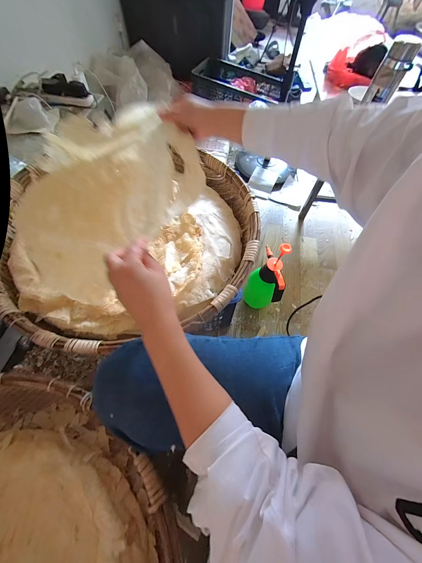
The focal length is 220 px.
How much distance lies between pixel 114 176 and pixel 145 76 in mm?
1268

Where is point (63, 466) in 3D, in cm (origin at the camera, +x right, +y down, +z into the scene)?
(-26.9, 33.7, 40.0)

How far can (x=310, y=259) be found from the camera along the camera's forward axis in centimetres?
107.1

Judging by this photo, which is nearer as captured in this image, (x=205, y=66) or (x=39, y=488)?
(x=39, y=488)

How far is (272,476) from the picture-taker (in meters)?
0.200

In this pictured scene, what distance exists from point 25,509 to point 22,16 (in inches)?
72.26

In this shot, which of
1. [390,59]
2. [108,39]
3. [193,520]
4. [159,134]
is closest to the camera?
[193,520]

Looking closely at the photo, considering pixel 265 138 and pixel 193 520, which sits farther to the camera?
pixel 265 138

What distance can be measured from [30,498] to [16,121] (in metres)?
1.041

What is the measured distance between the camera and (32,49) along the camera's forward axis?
1.151m

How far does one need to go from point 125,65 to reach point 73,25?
0.266 m

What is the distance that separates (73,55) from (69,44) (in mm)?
54

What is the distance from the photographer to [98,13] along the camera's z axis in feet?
3.709

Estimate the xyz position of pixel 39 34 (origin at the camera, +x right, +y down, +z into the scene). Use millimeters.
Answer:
(-858, -1235, 1095)

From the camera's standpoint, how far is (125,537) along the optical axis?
36.2 centimetres

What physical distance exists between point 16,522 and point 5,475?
0.255ft

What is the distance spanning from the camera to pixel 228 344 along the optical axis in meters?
0.410

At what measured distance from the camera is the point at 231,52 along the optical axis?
1869 mm

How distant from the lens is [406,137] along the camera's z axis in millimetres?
218

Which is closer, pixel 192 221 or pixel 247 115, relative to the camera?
pixel 247 115

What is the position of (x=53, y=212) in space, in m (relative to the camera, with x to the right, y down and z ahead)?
(-0.341, -0.148, 0.472)

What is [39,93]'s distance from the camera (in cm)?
83.2

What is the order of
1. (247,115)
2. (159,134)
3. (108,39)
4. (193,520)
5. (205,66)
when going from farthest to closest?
(205,66)
(108,39)
(159,134)
(247,115)
(193,520)
